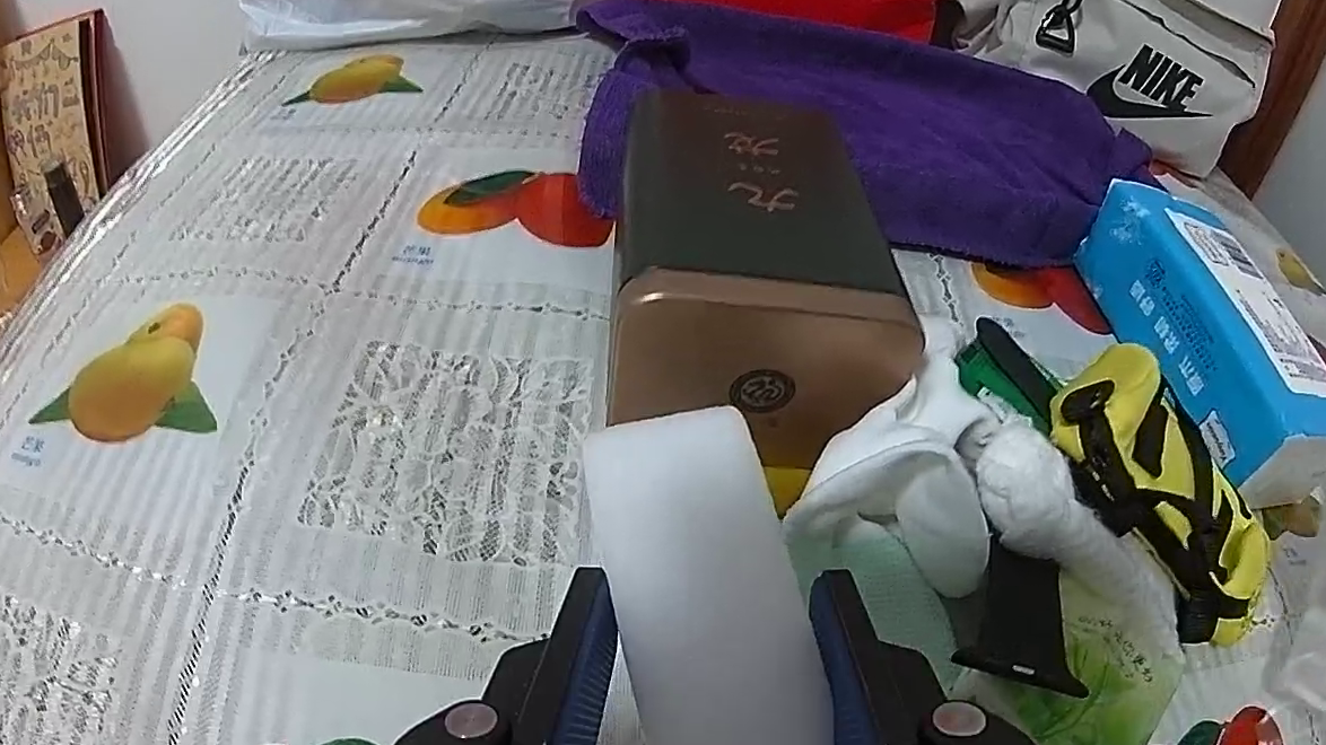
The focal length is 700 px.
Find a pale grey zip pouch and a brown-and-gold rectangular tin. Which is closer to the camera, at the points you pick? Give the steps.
Pale grey zip pouch: pixel (1119, 47), depth ≈ 42.6 cm
Brown-and-gold rectangular tin: pixel (758, 262), depth ≈ 17.3 cm
Depths: 17.3 < 42.6
Closer: brown-and-gold rectangular tin
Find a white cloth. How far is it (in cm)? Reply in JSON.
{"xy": [905, 465], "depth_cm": 16.5}
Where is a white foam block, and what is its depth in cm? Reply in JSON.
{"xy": [690, 623], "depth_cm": 10.3}
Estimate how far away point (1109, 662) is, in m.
0.147
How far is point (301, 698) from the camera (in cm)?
13.6
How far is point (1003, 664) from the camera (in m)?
0.135
